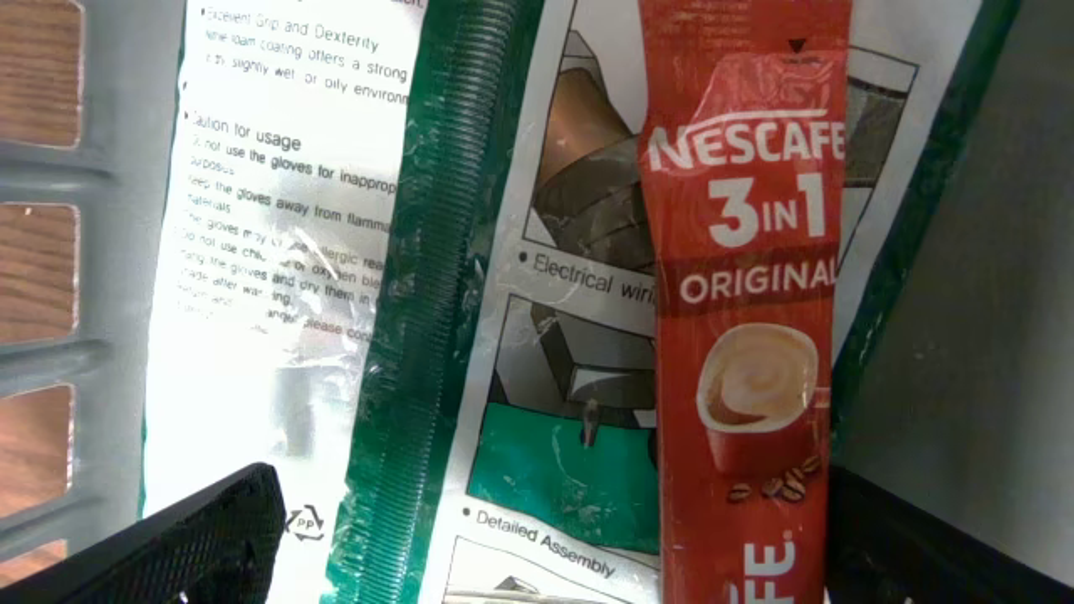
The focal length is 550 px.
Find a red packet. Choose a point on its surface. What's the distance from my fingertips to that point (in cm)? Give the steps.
Where the fingertips would meet: pixel (535, 495), depth ≈ 9.5 cm
Red packet: pixel (744, 150), depth ≈ 7.3 cm
Ahead = object depth - fingertip depth = 7.3 - 9.5 = -2.2 cm
Right of the fingertips ≈ 2.8 cm
Down from the fingertips ≈ -5.4 cm
Total distance = sqrt(ahead^2 + right^2 + down^2) = sqrt((-2.2)^2 + 2.8^2 + (-5.4)^2) = 6.5 cm
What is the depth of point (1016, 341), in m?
0.09
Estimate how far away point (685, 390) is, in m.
0.08
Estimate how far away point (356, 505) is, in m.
0.11
